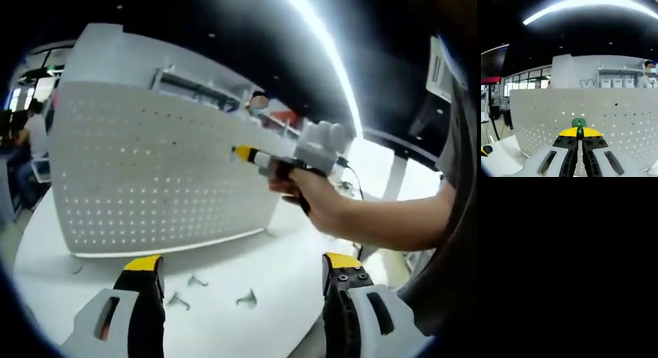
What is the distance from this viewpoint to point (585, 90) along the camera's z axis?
0.584ft

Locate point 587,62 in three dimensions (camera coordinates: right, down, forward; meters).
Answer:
(0.645, -0.969, 2.682)

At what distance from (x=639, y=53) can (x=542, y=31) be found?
3426 mm

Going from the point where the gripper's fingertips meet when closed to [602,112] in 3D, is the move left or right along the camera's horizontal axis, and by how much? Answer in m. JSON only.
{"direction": "right", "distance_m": 0.045}

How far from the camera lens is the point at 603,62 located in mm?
2472

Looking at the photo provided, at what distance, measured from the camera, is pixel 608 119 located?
5.99 inches

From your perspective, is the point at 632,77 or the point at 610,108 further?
the point at 632,77

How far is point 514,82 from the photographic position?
449.5 centimetres

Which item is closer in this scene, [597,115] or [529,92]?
[597,115]

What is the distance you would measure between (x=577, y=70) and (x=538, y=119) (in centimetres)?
270.5

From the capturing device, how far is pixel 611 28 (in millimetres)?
1341

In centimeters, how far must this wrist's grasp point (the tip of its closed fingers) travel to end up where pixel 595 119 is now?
5.2

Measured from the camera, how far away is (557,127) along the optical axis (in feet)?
0.650

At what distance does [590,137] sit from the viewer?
0.232ft

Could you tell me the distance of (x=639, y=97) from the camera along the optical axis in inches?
5.03

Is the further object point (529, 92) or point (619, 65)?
point (619, 65)

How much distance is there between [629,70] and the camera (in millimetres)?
1739

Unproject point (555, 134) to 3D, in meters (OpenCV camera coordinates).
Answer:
(-0.046, 0.134, 0.200)

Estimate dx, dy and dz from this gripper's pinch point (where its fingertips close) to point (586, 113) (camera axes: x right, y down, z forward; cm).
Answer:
(1.0, -0.1, 5.0)

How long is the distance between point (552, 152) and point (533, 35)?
8.378 ft

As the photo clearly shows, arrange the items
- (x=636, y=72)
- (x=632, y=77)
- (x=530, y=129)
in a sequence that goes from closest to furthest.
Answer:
(x=530, y=129) → (x=636, y=72) → (x=632, y=77)

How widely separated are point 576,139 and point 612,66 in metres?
2.835

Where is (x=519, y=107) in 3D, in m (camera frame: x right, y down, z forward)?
(-0.214, 0.077, 0.271)

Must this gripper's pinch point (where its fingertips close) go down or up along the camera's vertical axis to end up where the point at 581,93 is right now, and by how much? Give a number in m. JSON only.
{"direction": "up", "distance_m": 0.049}

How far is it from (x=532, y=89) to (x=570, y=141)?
22.1cm

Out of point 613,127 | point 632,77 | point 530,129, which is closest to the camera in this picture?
point 613,127

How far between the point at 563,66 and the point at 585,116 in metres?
2.768
